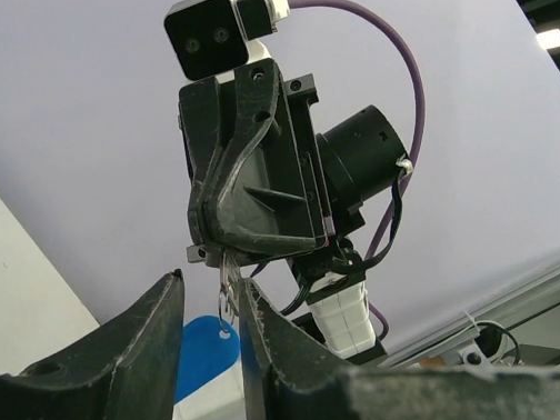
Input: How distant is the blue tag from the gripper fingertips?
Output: ~2.5 cm
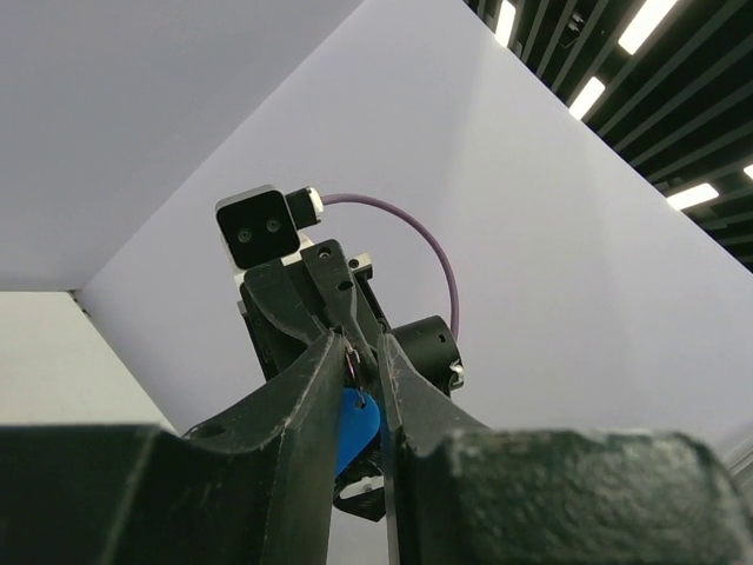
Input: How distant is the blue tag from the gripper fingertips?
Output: ~2.6 cm
